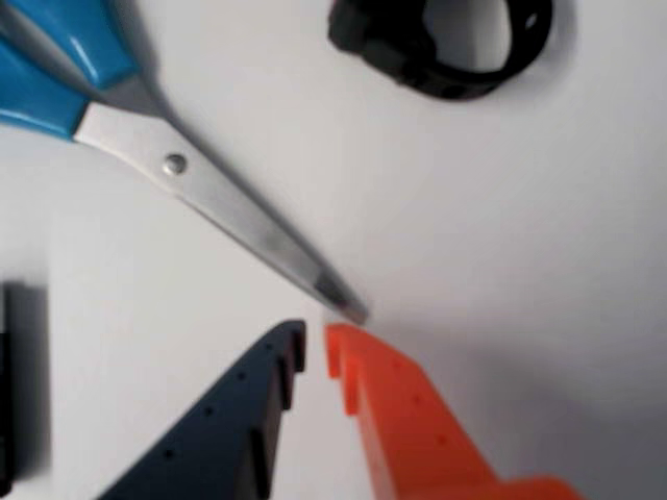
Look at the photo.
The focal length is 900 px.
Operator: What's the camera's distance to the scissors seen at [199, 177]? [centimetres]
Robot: The camera is 20.2 cm from the scissors seen at [199, 177].
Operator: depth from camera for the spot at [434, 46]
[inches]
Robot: Its depth is about 7.9 in.
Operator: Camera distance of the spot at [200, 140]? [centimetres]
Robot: Maybe 20.8 cm.
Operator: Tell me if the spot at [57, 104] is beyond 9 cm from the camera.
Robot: Yes.
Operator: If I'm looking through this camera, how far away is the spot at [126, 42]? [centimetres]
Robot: About 20.5 cm.
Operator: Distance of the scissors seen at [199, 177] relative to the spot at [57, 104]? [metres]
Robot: Close to 0.034 m.
